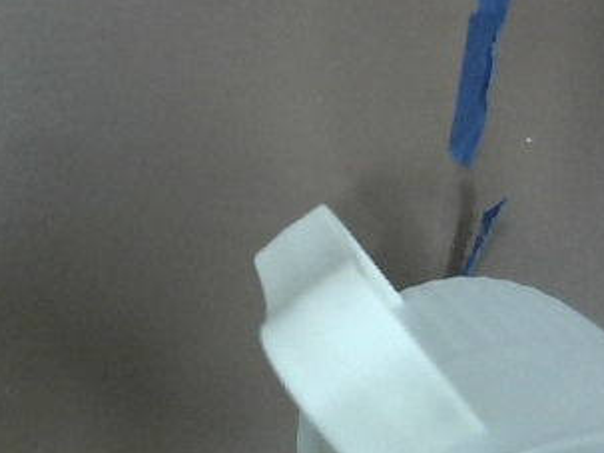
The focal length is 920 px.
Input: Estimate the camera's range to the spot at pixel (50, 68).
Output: 22.6 cm
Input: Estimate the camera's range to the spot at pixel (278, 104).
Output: 23.2 cm
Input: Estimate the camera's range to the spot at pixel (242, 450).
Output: 24.3 cm
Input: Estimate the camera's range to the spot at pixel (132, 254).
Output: 23.4 cm
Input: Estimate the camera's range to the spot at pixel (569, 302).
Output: 24.6 cm
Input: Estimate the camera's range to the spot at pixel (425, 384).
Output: 13.4 cm
